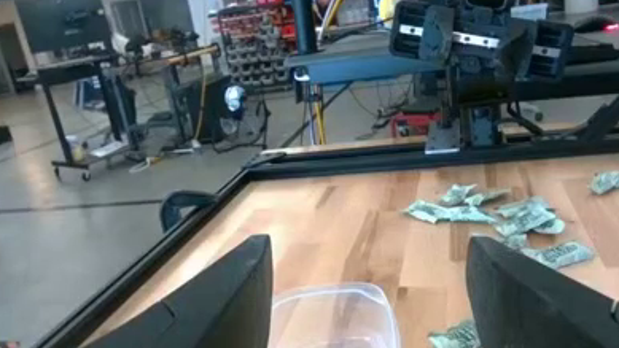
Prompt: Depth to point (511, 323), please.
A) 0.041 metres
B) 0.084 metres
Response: B

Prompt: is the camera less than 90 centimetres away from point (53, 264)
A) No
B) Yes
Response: A

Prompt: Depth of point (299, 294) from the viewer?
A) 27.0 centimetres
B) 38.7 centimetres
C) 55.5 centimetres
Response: B

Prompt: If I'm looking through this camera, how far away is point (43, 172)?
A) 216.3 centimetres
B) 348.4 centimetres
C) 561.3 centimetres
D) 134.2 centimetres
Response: B

